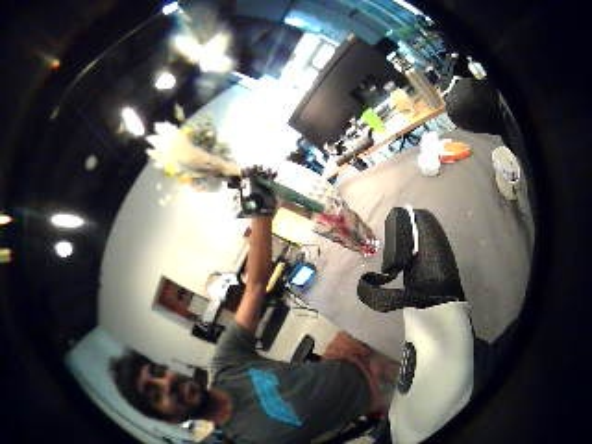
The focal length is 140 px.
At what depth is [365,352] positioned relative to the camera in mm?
394

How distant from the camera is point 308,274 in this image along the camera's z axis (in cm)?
70.7

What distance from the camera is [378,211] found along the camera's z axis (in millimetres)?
523

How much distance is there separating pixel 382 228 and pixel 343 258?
0.669 feet

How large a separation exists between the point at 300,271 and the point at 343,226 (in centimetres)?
39.2

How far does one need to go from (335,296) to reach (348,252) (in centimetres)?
19.0

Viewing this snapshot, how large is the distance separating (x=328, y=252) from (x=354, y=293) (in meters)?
0.28

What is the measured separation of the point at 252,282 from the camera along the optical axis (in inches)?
20.03

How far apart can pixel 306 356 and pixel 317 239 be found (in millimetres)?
677

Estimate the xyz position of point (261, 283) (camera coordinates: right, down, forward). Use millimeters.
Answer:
(-92, 198, 516)

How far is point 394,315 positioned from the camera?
0.27 m

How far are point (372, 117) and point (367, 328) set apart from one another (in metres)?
0.87

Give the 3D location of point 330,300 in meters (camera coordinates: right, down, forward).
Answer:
(0.176, 0.275, 0.522)

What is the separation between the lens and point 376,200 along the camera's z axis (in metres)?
0.56

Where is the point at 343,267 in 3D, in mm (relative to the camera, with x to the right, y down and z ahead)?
(235, 147, 555)

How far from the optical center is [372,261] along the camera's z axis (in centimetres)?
43.7

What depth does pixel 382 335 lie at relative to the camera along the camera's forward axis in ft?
0.89

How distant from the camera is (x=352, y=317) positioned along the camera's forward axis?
0.39 meters
